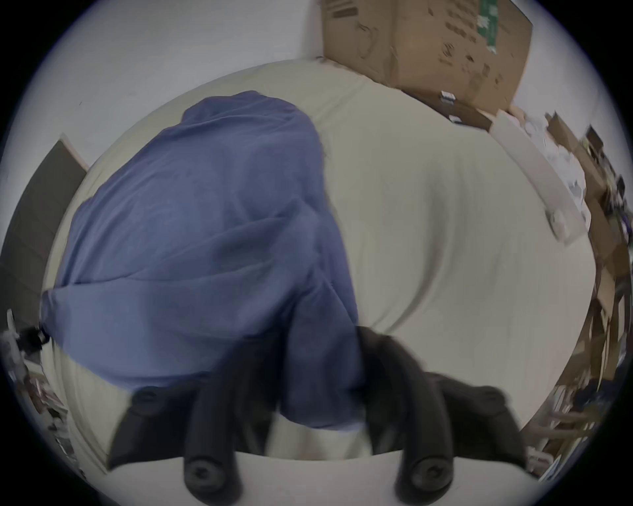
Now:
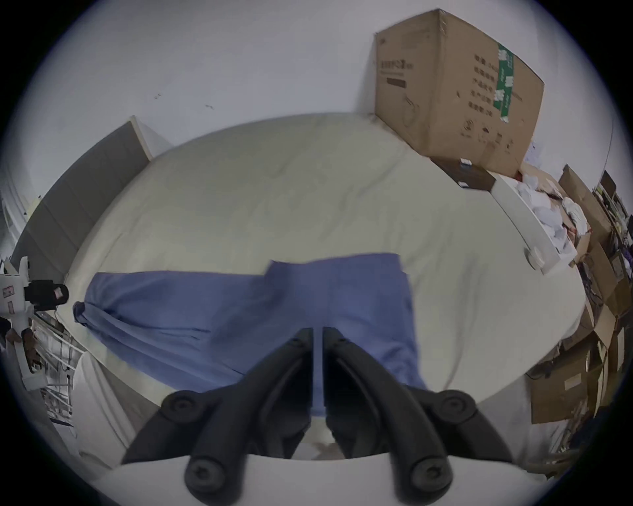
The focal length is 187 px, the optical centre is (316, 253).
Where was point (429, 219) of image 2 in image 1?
[420, 170]
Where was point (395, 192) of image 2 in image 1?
[354, 131]
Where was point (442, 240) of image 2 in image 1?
[451, 207]
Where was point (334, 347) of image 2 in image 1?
on the gripper
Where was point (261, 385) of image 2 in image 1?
on the gripper
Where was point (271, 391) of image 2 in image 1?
on the gripper
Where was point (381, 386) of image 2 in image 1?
on the gripper
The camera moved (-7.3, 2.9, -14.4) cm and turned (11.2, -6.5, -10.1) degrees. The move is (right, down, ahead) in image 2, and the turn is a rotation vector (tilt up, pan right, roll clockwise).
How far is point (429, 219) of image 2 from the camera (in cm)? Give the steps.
In image 1: (420, 170)
Lens distortion: too large to triangulate
Depth: about 30.1 cm
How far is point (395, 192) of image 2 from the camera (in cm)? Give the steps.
In image 1: (354, 131)
Lens distortion: too large to triangulate
Depth: about 35.1 cm
